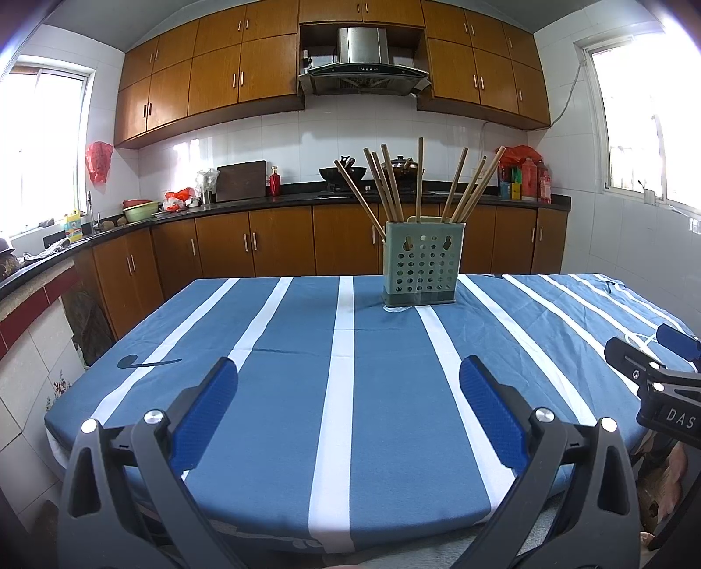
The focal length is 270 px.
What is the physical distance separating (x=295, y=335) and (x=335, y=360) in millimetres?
82

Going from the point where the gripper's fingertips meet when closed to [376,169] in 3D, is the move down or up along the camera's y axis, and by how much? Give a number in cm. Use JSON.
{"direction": "up", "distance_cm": 19.3}

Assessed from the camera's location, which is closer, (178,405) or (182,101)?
(178,405)

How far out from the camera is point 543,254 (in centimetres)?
163.9

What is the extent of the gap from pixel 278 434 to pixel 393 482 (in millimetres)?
108

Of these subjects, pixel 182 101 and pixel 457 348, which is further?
pixel 182 101

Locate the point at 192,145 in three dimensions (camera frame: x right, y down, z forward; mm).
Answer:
(-1336, -1195, 1769)

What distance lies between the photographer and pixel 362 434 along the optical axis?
0.690 feet

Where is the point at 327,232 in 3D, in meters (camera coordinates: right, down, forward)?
(-0.125, -0.311, 1.540)

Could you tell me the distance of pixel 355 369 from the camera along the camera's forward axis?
0.299m

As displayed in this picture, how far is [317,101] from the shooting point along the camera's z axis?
1730 mm

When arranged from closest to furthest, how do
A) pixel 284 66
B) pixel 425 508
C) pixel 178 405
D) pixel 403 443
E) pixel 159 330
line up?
pixel 178 405
pixel 425 508
pixel 403 443
pixel 159 330
pixel 284 66

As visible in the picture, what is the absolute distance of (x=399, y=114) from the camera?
5.882ft

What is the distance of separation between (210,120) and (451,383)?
2.244 metres

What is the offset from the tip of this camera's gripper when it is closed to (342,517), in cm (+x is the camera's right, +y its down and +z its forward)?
(-0.5, 12.5, 0.4)

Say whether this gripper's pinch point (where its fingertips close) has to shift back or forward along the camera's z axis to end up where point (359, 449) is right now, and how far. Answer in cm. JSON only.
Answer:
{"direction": "forward", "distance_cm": 6.4}

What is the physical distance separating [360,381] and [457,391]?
10.5 centimetres

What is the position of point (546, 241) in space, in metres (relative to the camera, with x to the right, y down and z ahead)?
(1.476, -0.333, 1.603)

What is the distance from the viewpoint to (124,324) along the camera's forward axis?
3.848ft

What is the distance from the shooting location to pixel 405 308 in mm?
443

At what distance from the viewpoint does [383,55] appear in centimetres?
135.6

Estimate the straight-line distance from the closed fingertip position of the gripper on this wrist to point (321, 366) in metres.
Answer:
0.188

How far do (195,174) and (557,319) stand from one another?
2.448 m

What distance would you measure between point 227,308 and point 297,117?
189.5 cm

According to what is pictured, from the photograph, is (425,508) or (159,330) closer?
(425,508)

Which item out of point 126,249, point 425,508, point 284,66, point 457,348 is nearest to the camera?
point 425,508

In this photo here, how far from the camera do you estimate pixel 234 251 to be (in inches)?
60.76
